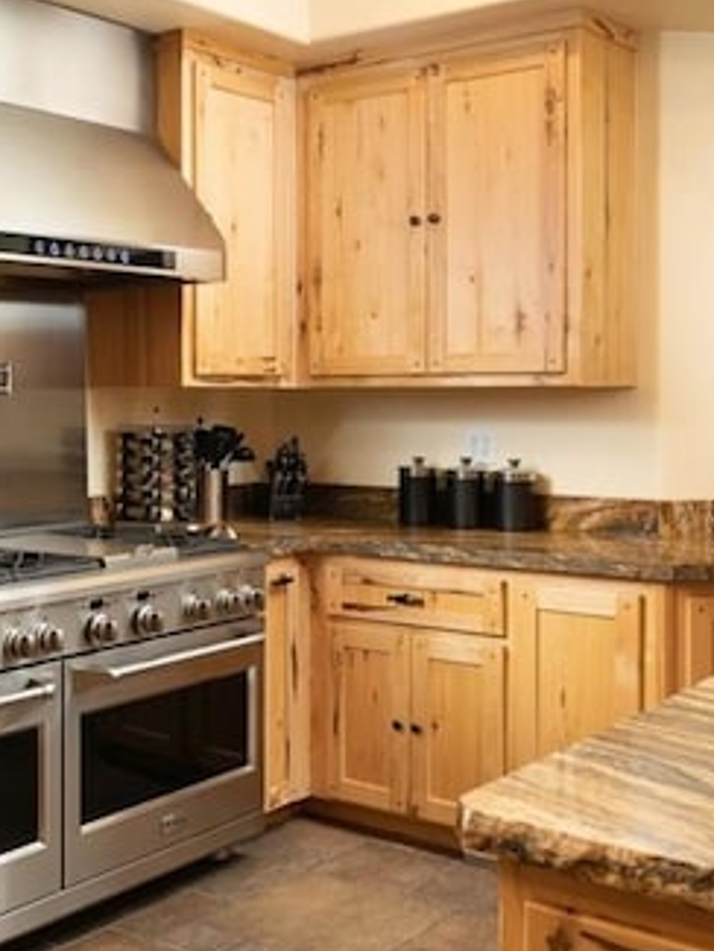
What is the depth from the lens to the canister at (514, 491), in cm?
446.9
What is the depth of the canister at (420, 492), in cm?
465.0
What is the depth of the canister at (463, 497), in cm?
453.5
